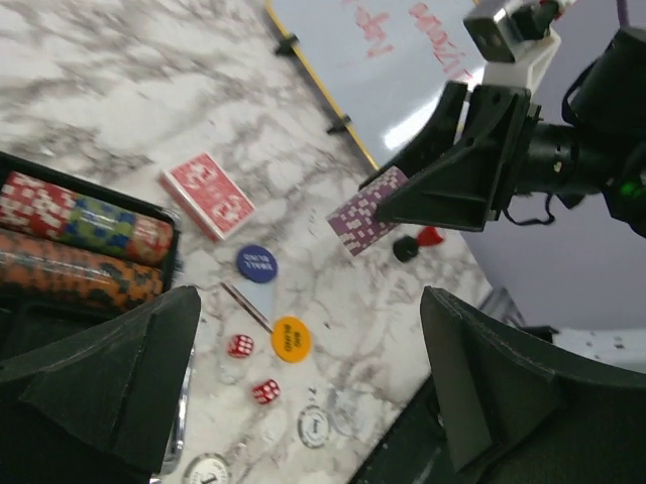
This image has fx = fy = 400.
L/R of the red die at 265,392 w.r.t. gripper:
left
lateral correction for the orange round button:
left
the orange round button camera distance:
41.7 cm
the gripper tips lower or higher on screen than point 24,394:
higher
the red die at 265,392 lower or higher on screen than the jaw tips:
lower
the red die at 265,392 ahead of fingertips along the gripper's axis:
4.7 cm
